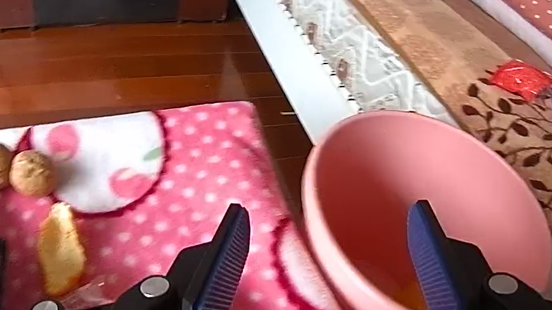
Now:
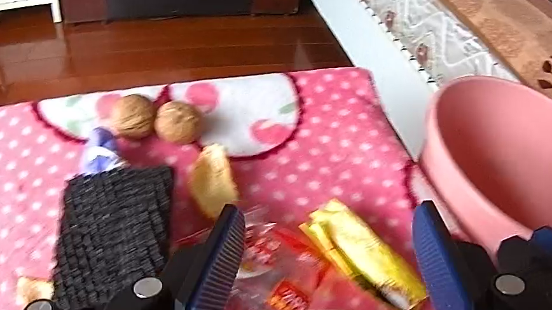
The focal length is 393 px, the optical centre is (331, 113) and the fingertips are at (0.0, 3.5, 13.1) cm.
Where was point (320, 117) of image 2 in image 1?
[187, 165]
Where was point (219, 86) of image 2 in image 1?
[81, 129]
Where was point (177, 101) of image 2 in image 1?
[32, 151]
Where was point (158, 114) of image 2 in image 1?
[12, 165]
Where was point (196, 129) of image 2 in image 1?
[49, 183]
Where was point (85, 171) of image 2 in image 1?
out of view
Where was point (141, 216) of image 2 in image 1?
out of view
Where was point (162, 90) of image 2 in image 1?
[23, 134]
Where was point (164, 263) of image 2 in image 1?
out of view
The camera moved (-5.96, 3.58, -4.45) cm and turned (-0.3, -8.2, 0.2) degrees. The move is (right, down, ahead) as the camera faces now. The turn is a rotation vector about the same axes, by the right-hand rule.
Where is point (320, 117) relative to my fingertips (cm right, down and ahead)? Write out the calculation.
In image 1: (187, 165)
Lens distortion: too large to triangulate
Depth by eye ≈ 34.5 cm
Right of the camera = (x - centre x) · depth / focal length = (320 - 331) · 34.5 / 393 = -1.0 cm
Down from the camera = (y - centre y) · depth / focal length = (117 - 113) · 34.5 / 393 = 0.4 cm
Offset = (right, down, depth) - fingertips = (-1.0, 0.4, 34.5) - (0.0, 3.5, 13.1) = (-1.0, -3.1, 21.4) cm
If I closed now, would that point be between the fingertips? no
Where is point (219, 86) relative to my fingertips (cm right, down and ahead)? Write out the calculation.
In image 1: (81, 129)
Lens distortion: too large to triangulate
Depth by eye ≈ 33.7 cm
Right of the camera ≈ -9.9 cm
Down from the camera ≈ -2.4 cm
Offset = (right, down, depth) - fingertips = (-9.9, -2.4, 33.7) - (0.0, 3.5, 13.1) = (-9.9, -5.9, 20.6) cm
If I closed now, would that point be between the fingertips? no
